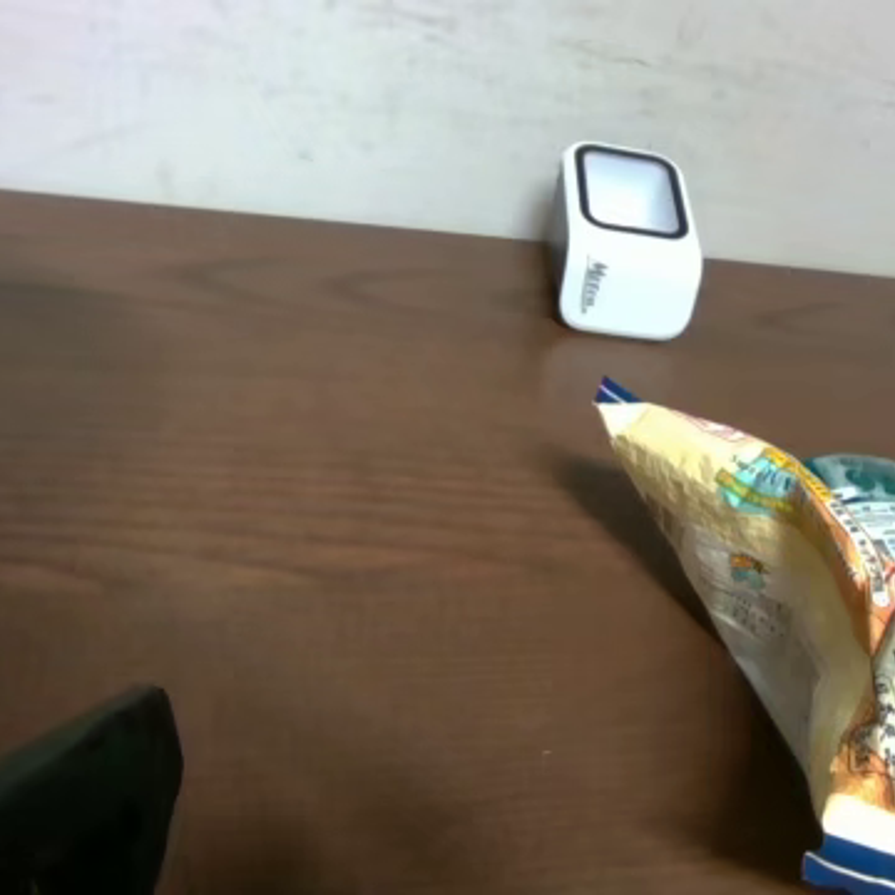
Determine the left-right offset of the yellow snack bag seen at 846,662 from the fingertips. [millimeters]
Something like 81 millimeters right.
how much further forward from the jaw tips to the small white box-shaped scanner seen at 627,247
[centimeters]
42.9 centimeters in the pointing direction.
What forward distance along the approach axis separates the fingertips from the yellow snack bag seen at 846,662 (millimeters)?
Still 105 millimeters.
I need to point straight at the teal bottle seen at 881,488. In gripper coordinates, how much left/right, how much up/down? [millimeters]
Shift 152 millimeters right and 110 millimeters down.
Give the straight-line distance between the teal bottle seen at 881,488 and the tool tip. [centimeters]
Around 32.1 centimeters, I'd say.
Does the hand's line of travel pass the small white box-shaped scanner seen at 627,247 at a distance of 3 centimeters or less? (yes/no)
No.
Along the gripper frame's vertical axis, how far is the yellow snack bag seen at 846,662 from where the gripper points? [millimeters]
It's 80 millimeters down in the gripper's frame.
